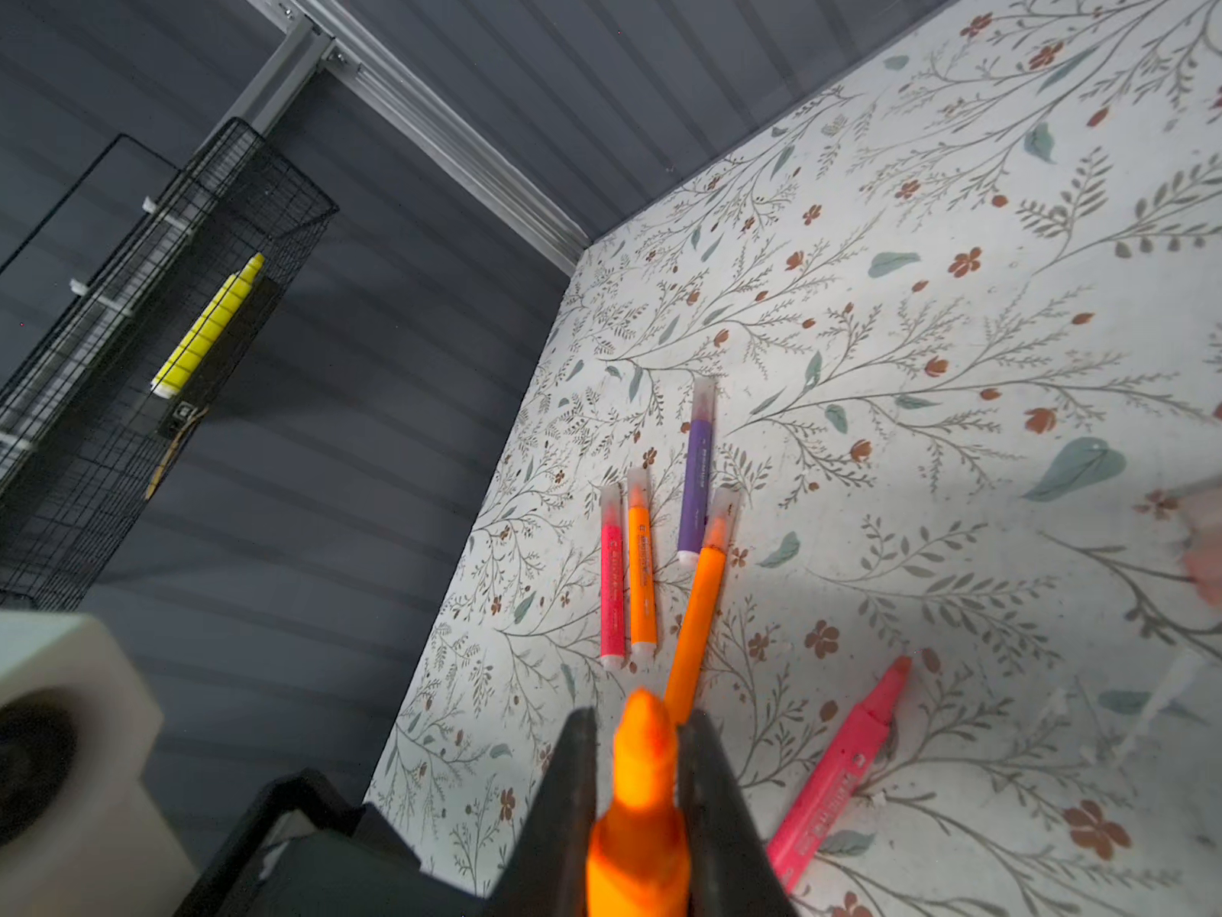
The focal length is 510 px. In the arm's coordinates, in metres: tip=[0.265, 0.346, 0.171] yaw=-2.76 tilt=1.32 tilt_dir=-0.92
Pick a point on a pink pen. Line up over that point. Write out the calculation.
Pink pen: at (614, 603)
Where the gripper would land: (964, 845)
Gap right in the image ≈ -0.168 m
Gap up in the image ≈ 0.135 m
Image right, in the arm's axes = (cos(yaw), sin(yaw)) = (cos(-2.76), sin(-2.76)) = (-0.928, -0.372)
Image up, in the arm's axes = (-sin(yaw), cos(yaw)) = (0.372, -0.928)
Move = gap right · image right + gap up · image up = -0.168 · (-0.928, -0.372) + 0.135 · (0.372, -0.928) = (0.206, -0.063) m
New position = tip + move = (0.265, 0.346) + (0.206, -0.063) = (0.471, 0.283) m
Length of the move = √(0.206² + (-0.063)²) = 0.215 m
Lined up before the move (within 0.02 m)? 0.215 ≥ 0.02, so no
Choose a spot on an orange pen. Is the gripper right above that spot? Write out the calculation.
Orange pen: at (639, 498)
Where the gripper would land: (964, 845)
Gap right in the image ≈ -0.143 m
Gap up in the image ≈ 0.203 m
Image right, in the arm's axes = (cos(yaw), sin(yaw)) = (cos(-2.76), sin(-2.76)) = (-0.928, -0.372)
Image up, in the arm's axes = (-sin(yaw), cos(yaw)) = (0.372, -0.928)
Move = gap right · image right + gap up · image up = -0.143 · (-0.928, -0.372) + 0.203 · (0.372, -0.928) = (0.208, -0.135) m
New position = tip + move = (0.265, 0.346) + (0.208, -0.135) = (0.473, 0.211) m
Length of the move = √(0.208² + (-0.135)²) = 0.248 m
Lined up (within 0.02 m)? 0.248 ≥ 0.02, so no
